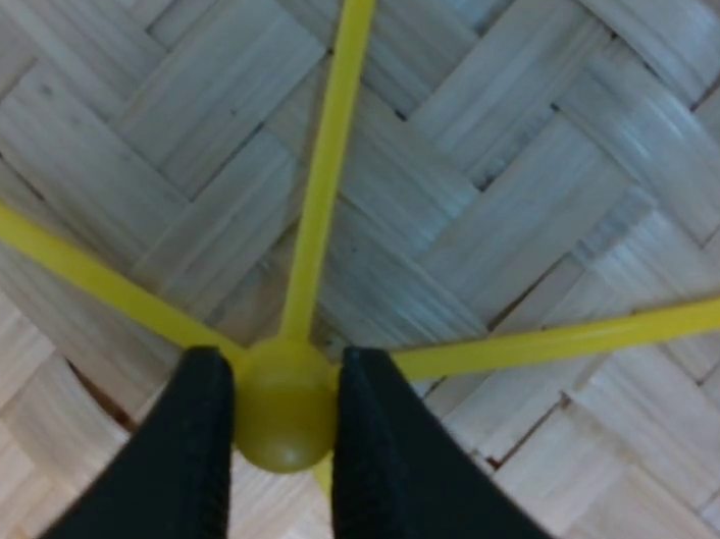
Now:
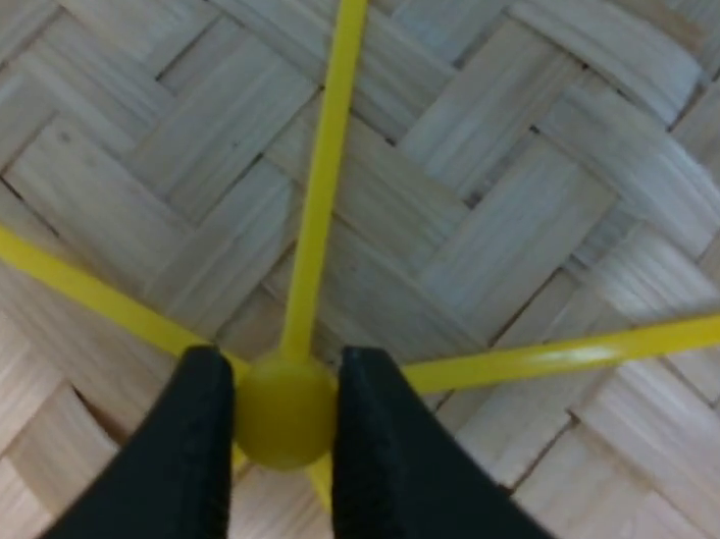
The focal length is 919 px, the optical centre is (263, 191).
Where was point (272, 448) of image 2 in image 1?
moved
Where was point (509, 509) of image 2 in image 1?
on the gripper
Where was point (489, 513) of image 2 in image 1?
on the gripper
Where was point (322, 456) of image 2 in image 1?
moved
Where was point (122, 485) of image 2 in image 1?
on the gripper
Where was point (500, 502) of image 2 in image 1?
on the gripper
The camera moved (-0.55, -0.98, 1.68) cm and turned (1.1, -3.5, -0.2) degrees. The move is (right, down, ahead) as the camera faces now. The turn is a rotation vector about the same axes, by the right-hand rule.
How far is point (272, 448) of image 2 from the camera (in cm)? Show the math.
In image 1: it moved, so can't triangulate
Depth: about 11.3 cm
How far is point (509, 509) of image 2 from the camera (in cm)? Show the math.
In image 1: it moves with the camera, so can't triangulate
Depth: about 7.9 cm
